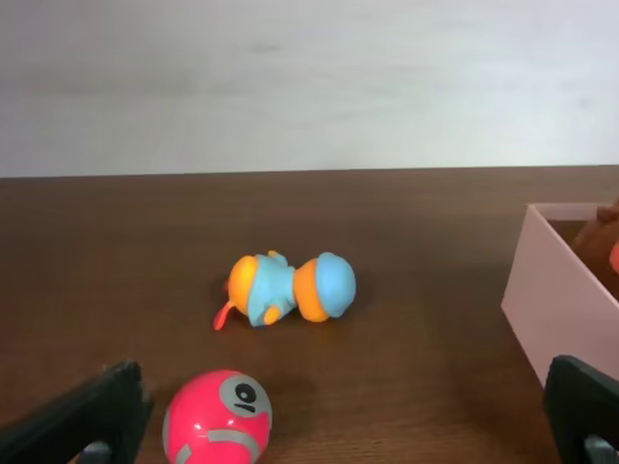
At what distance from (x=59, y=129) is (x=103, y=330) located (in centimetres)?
36.7

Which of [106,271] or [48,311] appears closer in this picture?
[48,311]

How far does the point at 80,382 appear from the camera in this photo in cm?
31.4

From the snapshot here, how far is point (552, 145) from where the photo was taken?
611 millimetres

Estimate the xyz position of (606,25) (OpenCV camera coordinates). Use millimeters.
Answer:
(404, -282, 527)

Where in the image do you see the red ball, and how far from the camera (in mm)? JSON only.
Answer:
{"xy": [217, 415], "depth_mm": 219}

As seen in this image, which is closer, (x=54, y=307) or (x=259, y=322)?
(x=259, y=322)

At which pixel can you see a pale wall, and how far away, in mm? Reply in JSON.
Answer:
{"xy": [323, 77], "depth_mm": 565}

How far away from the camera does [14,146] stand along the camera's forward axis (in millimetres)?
612

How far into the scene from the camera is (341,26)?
0.532 m

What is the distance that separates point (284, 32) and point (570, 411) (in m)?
0.547

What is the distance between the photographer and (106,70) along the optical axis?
0.560 metres

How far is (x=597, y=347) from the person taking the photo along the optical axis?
0.220 metres

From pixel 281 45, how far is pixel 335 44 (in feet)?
0.229

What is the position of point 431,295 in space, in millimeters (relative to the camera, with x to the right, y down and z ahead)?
(113, 59, 376)

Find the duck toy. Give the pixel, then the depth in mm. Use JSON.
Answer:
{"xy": [290, 286], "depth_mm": 345}

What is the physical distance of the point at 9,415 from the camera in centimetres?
29.3

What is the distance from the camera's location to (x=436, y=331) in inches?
13.21

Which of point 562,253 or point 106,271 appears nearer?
point 562,253

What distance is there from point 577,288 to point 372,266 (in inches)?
7.98
